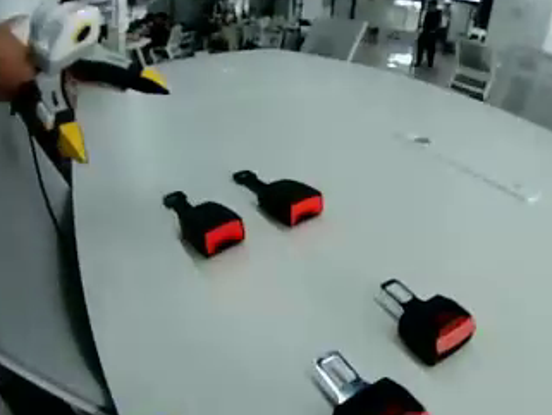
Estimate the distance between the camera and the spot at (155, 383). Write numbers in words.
Two hundred forty-two millimetres.
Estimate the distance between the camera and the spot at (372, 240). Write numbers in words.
Four hundred nine millimetres.
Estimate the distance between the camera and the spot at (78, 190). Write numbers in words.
Five hundred sixty-eight millimetres.
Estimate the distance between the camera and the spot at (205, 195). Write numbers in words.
Five hundred twenty-one millimetres.
